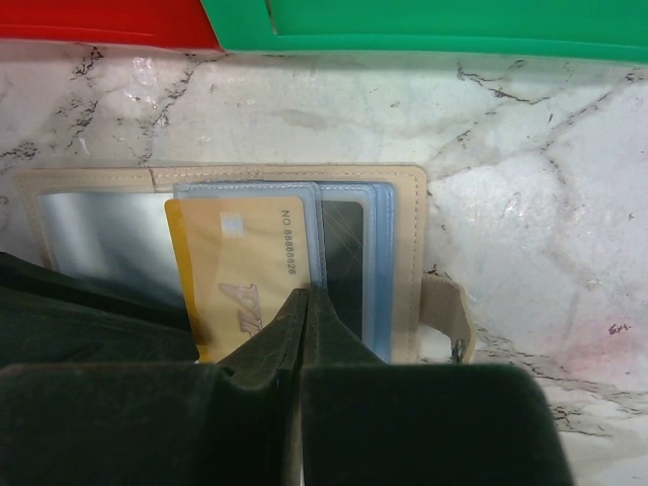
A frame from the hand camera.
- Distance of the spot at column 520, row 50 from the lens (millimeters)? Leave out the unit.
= 91
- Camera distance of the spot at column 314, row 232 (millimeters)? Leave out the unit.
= 143
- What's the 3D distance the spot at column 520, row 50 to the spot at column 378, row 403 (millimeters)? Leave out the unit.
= 93
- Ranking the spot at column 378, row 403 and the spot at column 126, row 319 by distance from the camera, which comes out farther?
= spot at column 126, row 319
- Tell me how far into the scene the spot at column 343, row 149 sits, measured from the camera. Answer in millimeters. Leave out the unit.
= 141
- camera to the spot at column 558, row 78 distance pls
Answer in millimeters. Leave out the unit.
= 123
